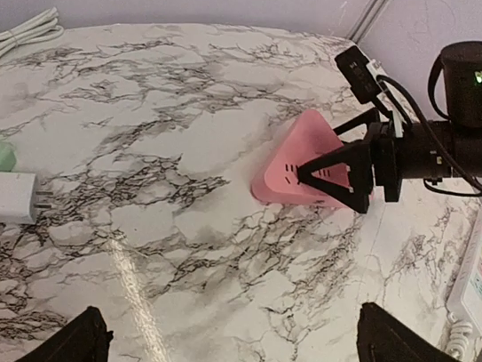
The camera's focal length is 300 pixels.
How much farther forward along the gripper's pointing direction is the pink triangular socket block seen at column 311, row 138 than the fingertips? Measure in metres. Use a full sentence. For the fingertips to be even with the pink triangular socket block seen at column 311, row 138, the arm must advance 0.253 metres.
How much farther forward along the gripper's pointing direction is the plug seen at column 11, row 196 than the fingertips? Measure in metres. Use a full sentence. For the fingertips to be even with the plug seen at column 11, row 196, the arm must advance 0.111 metres.
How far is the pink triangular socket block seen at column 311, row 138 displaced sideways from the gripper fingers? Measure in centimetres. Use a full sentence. Lining my fingers up with the pink triangular socket block seen at column 311, row 138 takes a sideways move of 9.1 centimetres right.
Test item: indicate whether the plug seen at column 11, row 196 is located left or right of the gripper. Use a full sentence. The lateral correction needed for the plug seen at column 11, row 196 is to the left.
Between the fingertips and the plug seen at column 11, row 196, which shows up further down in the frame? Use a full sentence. In the frame, the fingertips appear further down.
